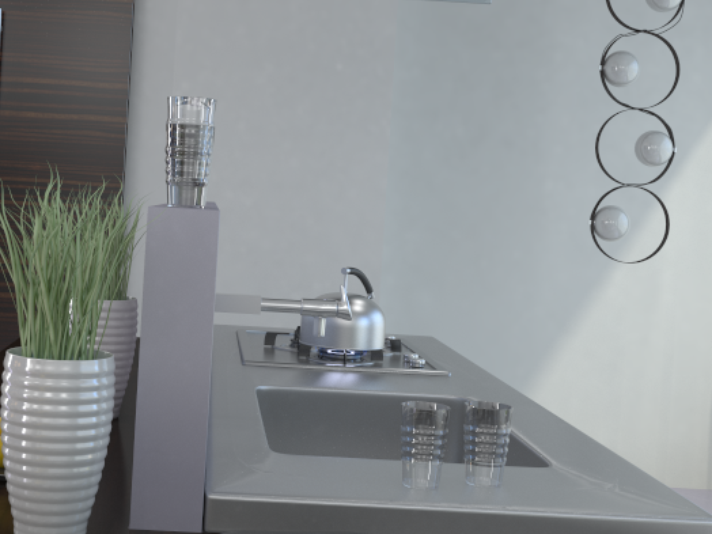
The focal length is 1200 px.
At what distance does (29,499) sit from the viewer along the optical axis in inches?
60.2

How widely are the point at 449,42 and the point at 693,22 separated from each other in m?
1.22

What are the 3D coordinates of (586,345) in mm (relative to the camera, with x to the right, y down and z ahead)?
(1134, 388, 6134)

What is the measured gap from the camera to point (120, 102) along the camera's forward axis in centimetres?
488

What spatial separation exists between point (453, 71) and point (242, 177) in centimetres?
147

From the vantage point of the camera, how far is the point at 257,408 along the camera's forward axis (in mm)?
2374

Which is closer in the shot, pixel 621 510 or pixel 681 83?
pixel 621 510

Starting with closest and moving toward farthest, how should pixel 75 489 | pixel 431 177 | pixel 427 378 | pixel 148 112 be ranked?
pixel 75 489, pixel 427 378, pixel 148 112, pixel 431 177

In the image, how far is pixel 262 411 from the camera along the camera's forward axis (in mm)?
2674

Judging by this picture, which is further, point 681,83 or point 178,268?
point 681,83

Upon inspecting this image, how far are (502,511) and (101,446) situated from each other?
57cm

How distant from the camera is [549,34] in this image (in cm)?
602

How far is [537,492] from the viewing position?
1.83 metres

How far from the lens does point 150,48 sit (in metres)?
4.95

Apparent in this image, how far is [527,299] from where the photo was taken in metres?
6.09

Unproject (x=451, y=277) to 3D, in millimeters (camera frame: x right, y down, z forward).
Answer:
(469, 52, 6037)

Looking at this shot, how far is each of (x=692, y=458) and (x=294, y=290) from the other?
2.40 meters

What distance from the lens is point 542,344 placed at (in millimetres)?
6110

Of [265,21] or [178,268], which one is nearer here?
[178,268]

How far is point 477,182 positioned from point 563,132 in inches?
19.4

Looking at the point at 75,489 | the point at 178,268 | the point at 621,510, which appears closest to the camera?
the point at 75,489

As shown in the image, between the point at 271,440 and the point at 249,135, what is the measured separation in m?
2.52

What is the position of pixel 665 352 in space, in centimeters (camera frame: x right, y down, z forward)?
(153, 42, 619)
